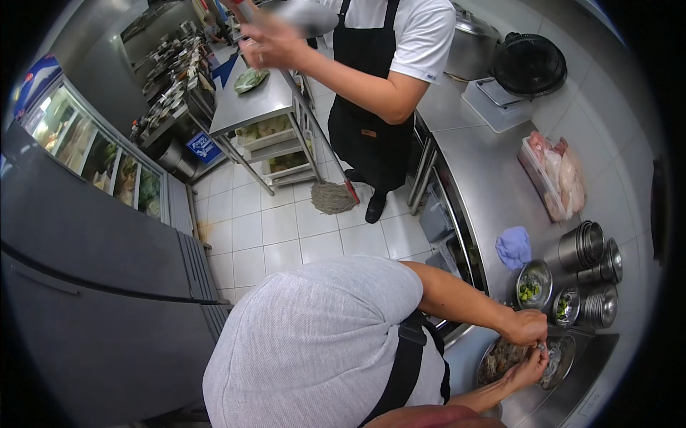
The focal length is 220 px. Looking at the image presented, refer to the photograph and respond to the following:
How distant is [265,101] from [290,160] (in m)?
0.583

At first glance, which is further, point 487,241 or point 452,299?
point 487,241

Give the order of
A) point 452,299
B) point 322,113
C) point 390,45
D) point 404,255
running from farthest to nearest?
point 322,113, point 404,255, point 390,45, point 452,299

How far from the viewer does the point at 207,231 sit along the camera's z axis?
5.987 feet

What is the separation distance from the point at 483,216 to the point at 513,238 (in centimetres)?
13.5

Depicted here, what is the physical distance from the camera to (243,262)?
166.4cm

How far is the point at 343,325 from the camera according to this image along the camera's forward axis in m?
0.140

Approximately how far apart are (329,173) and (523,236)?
1496mm

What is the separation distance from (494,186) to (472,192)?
10.7 centimetres

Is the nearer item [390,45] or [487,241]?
[390,45]

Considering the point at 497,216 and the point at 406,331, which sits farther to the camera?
the point at 497,216

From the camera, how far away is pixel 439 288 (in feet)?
1.014

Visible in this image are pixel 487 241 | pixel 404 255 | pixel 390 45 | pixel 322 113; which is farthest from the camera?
pixel 322 113

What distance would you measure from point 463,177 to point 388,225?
916 millimetres

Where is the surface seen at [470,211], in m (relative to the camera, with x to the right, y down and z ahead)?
(0.458, 0.000, 0.626)

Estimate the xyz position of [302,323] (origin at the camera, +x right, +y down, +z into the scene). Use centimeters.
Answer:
(-1.9, 7.3, 12.8)

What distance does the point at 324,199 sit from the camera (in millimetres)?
1660

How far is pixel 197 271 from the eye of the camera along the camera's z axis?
1298 millimetres

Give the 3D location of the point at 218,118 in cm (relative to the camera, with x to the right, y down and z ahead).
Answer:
(-65.0, -53.1, 105.1)

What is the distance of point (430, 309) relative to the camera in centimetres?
31.5

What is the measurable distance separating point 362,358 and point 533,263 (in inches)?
28.71

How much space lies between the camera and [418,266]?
0.338 metres

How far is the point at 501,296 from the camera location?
496 mm
